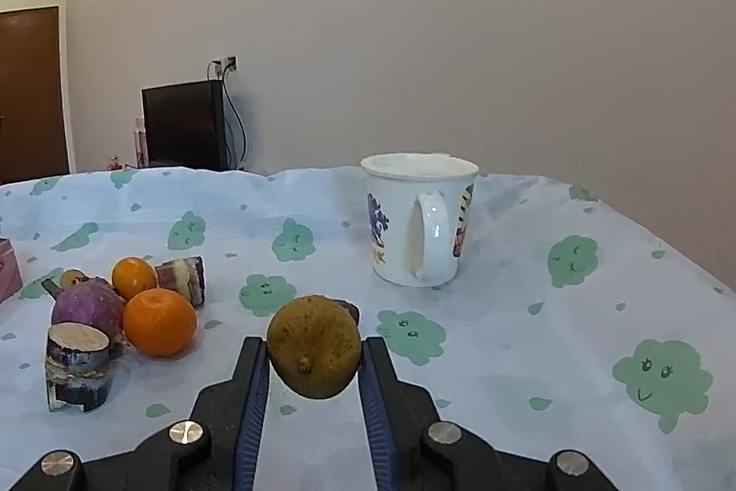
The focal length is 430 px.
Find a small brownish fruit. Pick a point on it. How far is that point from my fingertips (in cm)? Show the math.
Where the fingertips would meet: pixel (314, 358), depth: about 12.9 cm
Small brownish fruit: pixel (314, 354), depth: about 11.0 cm
Ahead = object depth - fingertip depth = 11.0 - 12.9 = -1.9 cm
Right of the fingertips: about 0.0 cm
Down from the fingertips: about -0.6 cm
Straight-line distance = sqrt(ahead^2 + right^2 + down^2) = sqrt((-1.9)^2 + 0.0^2 + (-0.6)^2) = 2.0 cm
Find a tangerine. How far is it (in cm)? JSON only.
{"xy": [160, 332], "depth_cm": 24.7}
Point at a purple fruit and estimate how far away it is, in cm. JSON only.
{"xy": [86, 306], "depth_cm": 23.6}
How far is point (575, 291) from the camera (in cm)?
26.8
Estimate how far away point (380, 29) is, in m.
1.325
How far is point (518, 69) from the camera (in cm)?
105.1
